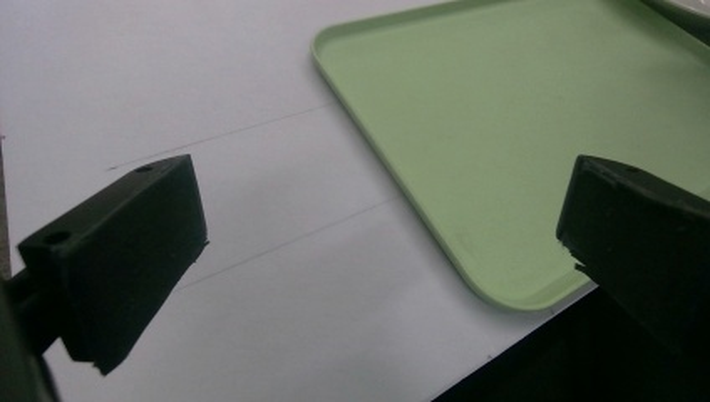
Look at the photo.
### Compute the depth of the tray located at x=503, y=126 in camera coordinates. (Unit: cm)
28.1 cm

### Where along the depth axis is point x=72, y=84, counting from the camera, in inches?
9.9 in

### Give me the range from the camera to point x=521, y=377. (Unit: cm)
18.5 cm

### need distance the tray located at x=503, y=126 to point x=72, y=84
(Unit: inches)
12.3 in

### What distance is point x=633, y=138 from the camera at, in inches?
11.5 in

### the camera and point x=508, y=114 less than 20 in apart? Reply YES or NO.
YES

